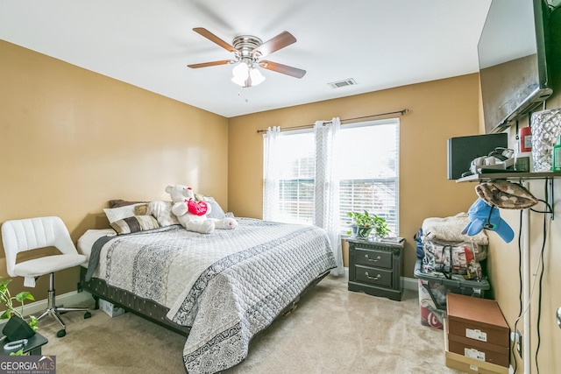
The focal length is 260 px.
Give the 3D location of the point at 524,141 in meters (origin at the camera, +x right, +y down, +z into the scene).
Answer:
(1.03, -0.19, 1.10)

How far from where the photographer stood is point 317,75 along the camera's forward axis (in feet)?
10.3

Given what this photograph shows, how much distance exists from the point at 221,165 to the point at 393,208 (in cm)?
301

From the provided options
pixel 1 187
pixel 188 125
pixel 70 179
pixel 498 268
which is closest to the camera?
pixel 498 268

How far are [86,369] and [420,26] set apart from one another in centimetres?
362

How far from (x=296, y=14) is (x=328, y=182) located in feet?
7.43

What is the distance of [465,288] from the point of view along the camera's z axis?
2248 millimetres

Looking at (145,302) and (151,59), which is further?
(151,59)

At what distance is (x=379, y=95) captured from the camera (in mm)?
3568

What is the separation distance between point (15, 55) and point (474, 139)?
3892mm

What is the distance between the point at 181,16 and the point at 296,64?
4.14ft

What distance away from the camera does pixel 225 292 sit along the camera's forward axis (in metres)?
1.72

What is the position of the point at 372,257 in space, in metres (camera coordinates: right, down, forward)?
(1.10, 0.85, 3.12)

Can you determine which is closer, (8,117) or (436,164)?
(8,117)

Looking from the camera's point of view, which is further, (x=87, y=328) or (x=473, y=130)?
(x=473, y=130)

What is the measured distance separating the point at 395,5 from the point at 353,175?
7.16ft

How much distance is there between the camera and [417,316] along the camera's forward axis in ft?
8.41

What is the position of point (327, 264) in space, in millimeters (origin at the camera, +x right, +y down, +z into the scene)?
(578, 951, 3209)

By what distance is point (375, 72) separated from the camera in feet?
9.91

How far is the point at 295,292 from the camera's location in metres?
2.44

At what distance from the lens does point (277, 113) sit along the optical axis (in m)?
4.41

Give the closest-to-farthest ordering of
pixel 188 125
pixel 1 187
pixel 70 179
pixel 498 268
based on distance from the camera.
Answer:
pixel 498 268 → pixel 1 187 → pixel 70 179 → pixel 188 125

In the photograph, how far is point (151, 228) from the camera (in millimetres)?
2910
